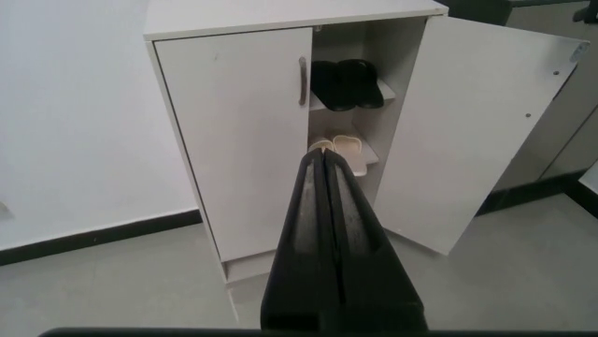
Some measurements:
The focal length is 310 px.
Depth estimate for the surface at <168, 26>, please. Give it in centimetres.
43.6 cm

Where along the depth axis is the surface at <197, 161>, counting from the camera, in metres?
0.587 m

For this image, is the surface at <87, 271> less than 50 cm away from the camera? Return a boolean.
false

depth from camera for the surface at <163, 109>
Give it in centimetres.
79.1 cm

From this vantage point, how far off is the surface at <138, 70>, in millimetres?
717 mm

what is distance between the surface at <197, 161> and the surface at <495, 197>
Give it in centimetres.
107.4 cm

